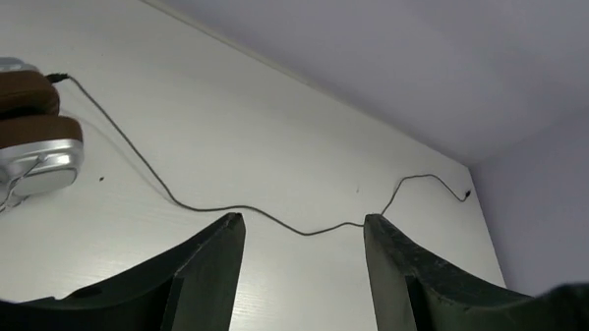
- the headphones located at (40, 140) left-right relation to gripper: Left
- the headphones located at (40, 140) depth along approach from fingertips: 13.0 cm
